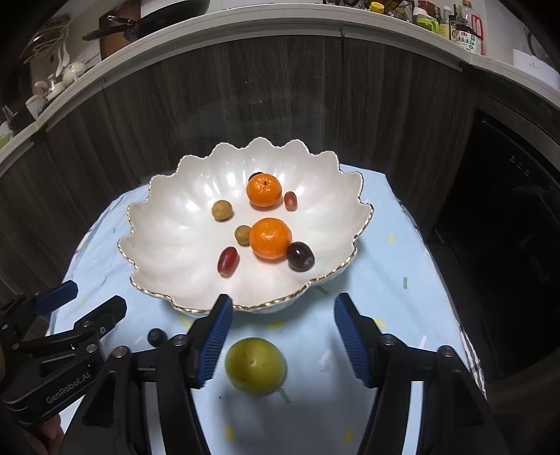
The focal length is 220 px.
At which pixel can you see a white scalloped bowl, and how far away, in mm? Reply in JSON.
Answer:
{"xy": [174, 224], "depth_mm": 273}

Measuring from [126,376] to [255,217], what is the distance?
24.9cm

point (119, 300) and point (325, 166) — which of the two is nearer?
point (119, 300)

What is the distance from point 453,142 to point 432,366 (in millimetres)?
691

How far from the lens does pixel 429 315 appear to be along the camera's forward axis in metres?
0.173

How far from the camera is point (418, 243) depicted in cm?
23.3

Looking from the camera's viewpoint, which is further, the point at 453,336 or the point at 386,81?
the point at 386,81

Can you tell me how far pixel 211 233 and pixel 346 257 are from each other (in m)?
0.180

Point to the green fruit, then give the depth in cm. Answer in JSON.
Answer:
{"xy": [255, 366], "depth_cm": 13.2}

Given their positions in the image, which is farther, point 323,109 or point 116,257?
point 323,109

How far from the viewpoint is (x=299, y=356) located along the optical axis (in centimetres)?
17.0

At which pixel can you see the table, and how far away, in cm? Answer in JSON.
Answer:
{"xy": [385, 265], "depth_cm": 22.3}

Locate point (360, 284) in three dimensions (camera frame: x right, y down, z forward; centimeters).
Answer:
(8.0, 4.5, 21.2)

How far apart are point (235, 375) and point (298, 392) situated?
0.058 m

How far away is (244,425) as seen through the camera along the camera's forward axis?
12.8 centimetres

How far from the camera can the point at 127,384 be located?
48 millimetres

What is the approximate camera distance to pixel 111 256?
0.843ft

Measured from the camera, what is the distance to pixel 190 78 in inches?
13.64

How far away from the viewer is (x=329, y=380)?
5.96 inches

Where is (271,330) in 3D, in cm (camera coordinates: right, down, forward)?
(-1.1, 8.3, 18.8)
